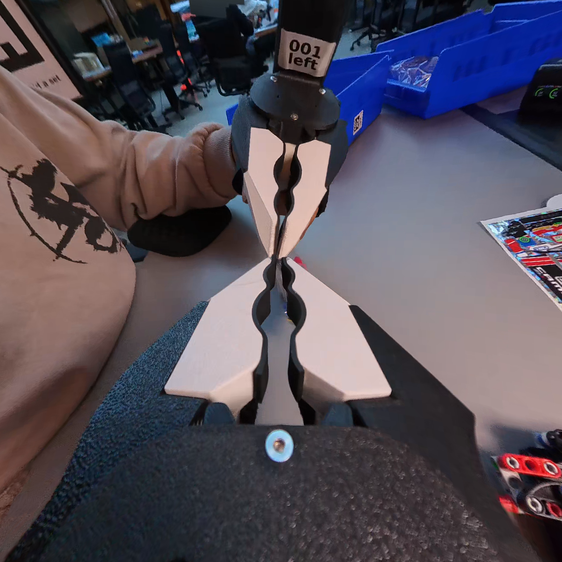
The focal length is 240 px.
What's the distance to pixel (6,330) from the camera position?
19.4 centimetres
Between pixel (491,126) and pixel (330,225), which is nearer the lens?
Pixel (330,225)
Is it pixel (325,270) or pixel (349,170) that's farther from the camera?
Pixel (349,170)
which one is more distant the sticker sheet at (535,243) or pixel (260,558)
The sticker sheet at (535,243)
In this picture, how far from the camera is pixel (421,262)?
25.2 centimetres
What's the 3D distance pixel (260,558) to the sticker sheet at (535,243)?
33.4 centimetres
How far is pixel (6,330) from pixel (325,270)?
29.4 centimetres
